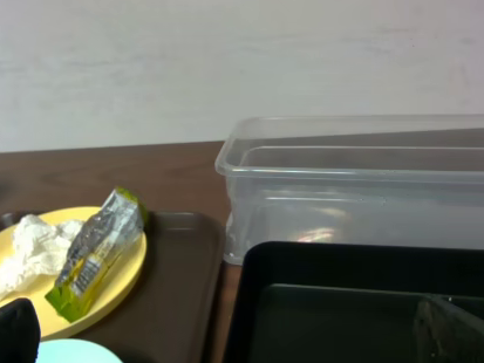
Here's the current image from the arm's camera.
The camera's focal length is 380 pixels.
Q1. Is a small rightward camera yaw a good way to centre the wrapper? Return JSON.
A1. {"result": "no"}

Q2. Which side of the image is free of the wrapper, right or left? Return JSON.
A2. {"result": "right"}

